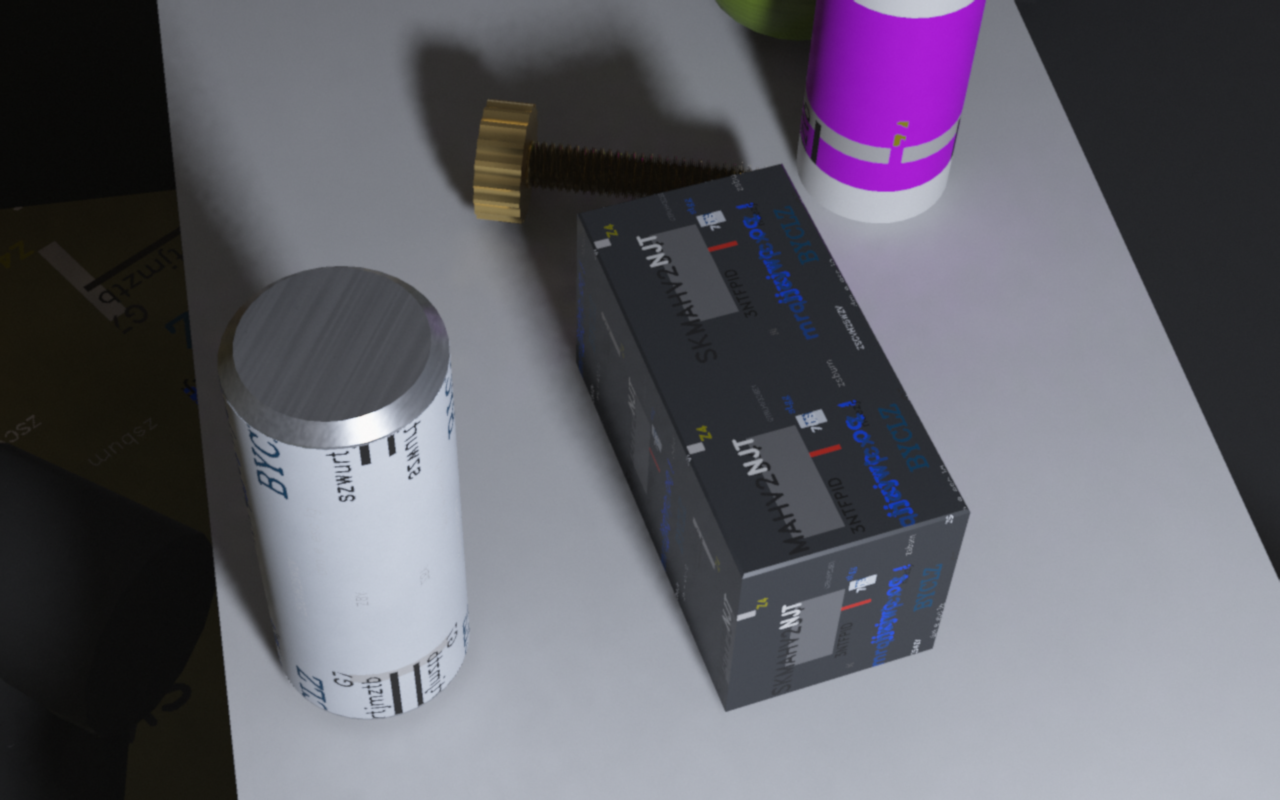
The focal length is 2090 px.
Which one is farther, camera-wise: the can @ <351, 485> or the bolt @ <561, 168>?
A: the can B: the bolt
B
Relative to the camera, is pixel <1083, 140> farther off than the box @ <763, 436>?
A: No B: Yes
B
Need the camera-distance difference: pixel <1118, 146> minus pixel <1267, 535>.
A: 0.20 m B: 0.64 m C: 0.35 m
C
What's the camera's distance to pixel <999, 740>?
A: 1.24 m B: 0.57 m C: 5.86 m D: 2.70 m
B
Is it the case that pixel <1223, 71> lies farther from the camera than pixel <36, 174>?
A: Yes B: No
A
